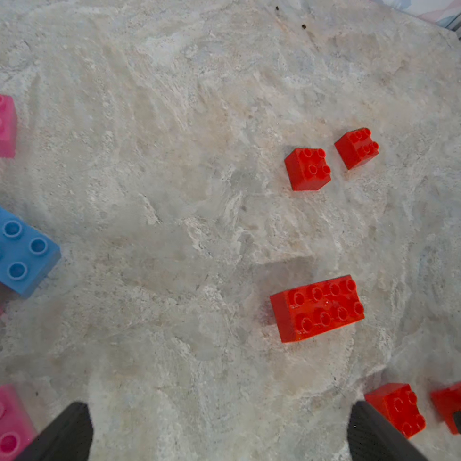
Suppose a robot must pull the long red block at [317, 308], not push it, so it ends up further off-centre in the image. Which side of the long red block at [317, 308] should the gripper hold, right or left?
right

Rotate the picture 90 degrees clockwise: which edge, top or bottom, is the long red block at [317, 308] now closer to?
bottom

